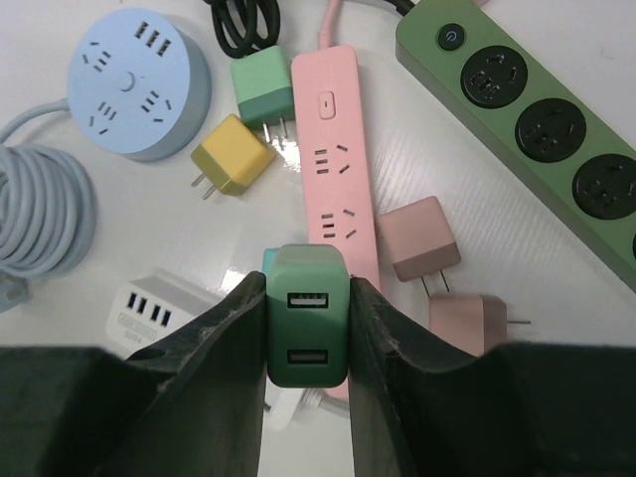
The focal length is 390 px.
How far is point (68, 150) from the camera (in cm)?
33.4
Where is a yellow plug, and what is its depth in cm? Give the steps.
Location: (231, 158)
Edge pixels: (204, 141), (250, 185)
Apparent size = √((250 - 204)² + (185 - 141)²) = 64 px
Physical size ≈ 4.4 cm
Depth = focal length × physical size / apparent size = 390 × 4.4 / 64 = 26.8 cm
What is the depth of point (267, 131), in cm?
27.7
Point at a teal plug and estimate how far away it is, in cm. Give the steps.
Location: (308, 278)
Edge pixels: (268, 316), (347, 316)
Apparent size = 347 - 268 = 79 px
Physical size ≈ 2.4 cm
Depth = focal length × physical size / apparent size = 390 × 2.4 / 79 = 11.8 cm
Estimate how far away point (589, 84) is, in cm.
24.2
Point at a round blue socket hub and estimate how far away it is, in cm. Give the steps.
Location: (140, 86)
Edge pixels: (81, 41), (196, 133)
Apparent size = √((196 - 81)² + (133 - 41)²) = 147 px
Physical size ≈ 11.2 cm
Depth = focal length × physical size / apparent size = 390 × 11.2 / 147 = 29.7 cm
